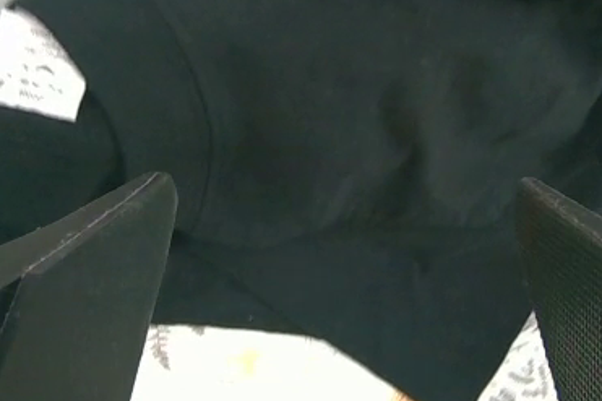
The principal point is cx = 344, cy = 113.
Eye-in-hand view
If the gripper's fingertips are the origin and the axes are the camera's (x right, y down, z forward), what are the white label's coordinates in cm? (-8.7, -3.1, 3.0)
